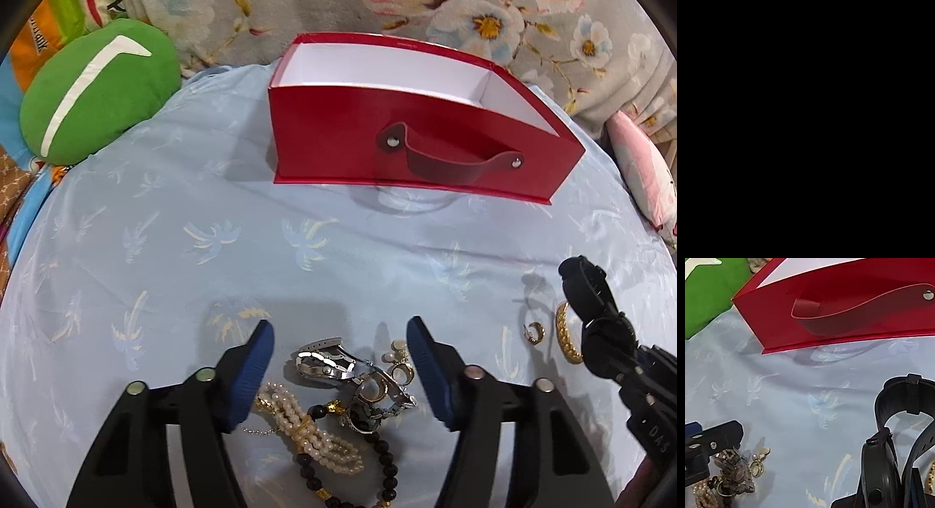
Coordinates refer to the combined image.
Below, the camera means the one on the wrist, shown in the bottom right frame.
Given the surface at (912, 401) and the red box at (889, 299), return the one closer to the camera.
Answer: The surface at (912, 401)
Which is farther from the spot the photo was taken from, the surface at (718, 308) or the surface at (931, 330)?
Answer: The surface at (718, 308)
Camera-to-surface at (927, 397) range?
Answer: 5.2 inches
